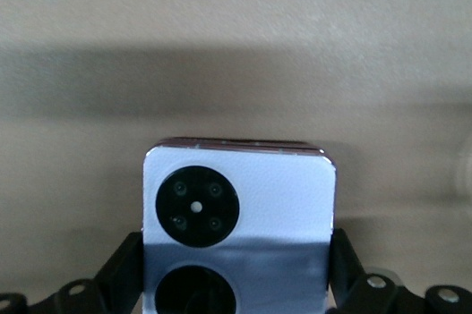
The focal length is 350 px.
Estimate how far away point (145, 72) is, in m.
0.137
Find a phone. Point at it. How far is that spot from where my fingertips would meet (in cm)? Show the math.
Where the fingertips would meet: pixel (237, 241), depth ≈ 16.4 cm
Phone: pixel (238, 212), depth ≈ 12.5 cm
Forward = object depth - fingertip depth = 12.5 - 16.4 = -3.9 cm
Right of the fingertips ≈ 0.3 cm
Down from the fingertips ≈ -2.5 cm
Straight-line distance = √(forward² + right² + down²) = √((-3.9)² + 0.3² + (-2.5)²) = 4.6 cm
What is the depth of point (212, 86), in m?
0.140
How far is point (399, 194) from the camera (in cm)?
15.1
